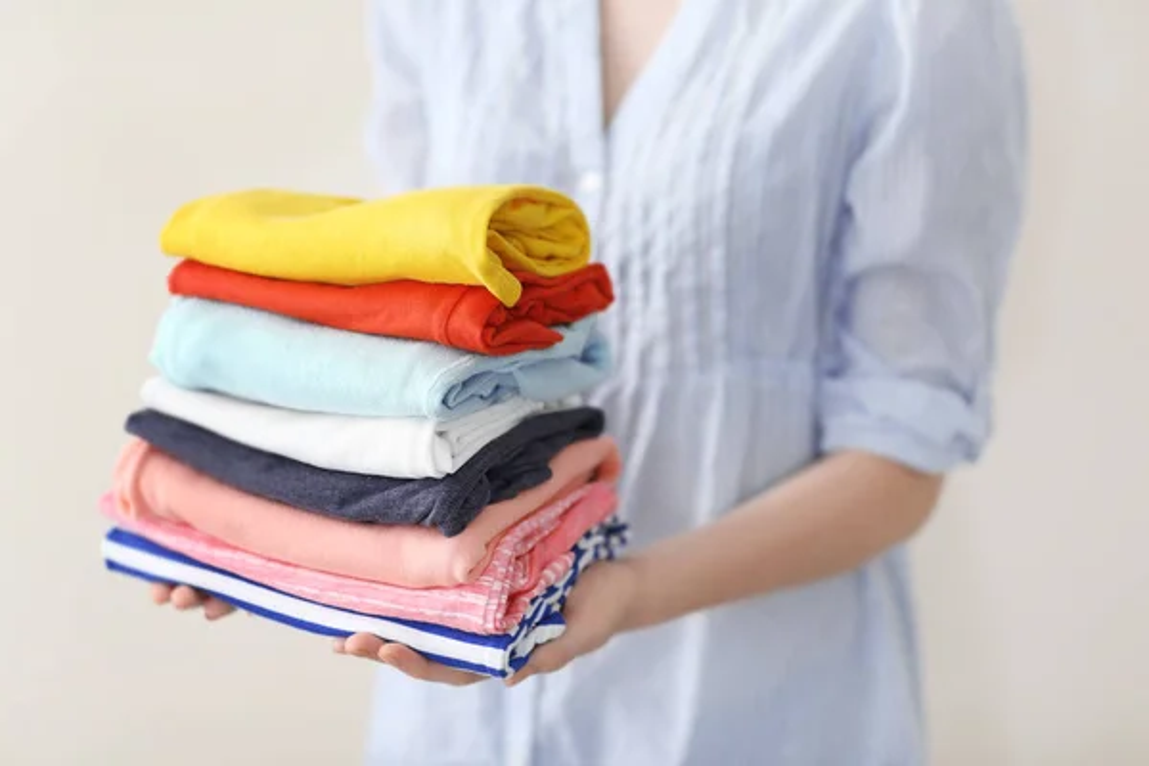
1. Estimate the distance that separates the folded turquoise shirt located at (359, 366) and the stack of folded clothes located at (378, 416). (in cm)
Just about 2.9 centimeters.
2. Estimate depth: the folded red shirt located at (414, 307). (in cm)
88.9 centimeters from the camera.
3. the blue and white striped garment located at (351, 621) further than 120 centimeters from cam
no
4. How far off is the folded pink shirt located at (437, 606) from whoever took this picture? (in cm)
Looks like 89.1 centimeters.
